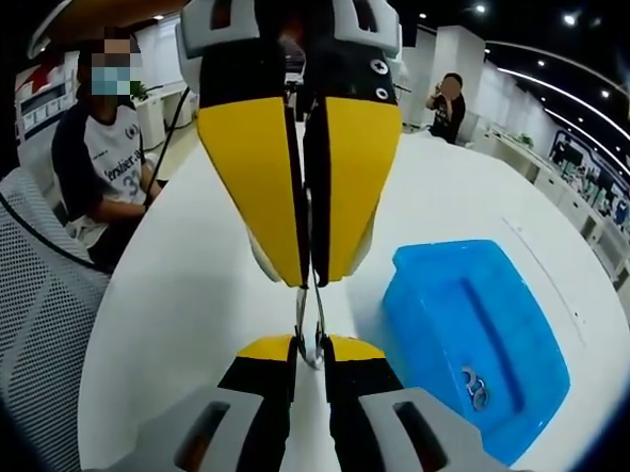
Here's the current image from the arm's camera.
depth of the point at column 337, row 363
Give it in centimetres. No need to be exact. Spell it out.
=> Eight centimetres
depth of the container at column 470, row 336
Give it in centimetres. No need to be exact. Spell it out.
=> Fourteen centimetres
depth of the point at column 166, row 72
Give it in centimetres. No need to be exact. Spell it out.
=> Two hundred fifty-four centimetres
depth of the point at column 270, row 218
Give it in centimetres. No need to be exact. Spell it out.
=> Five centimetres
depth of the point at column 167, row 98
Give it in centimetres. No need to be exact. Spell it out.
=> Two hundred forty-nine centimetres
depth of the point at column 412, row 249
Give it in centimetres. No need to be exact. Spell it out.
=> Fifteen centimetres
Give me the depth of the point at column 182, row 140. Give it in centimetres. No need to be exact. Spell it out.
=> Two hundred fifty-five centimetres
